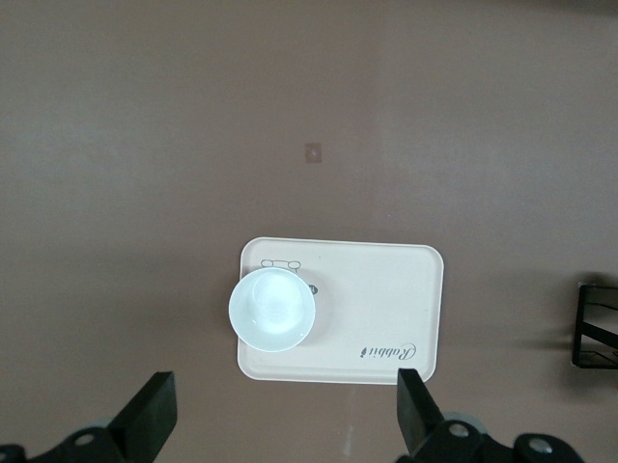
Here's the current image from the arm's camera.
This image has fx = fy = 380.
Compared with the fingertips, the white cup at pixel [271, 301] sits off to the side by five centimetres left.
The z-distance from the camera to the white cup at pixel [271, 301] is fifty-five centimetres.
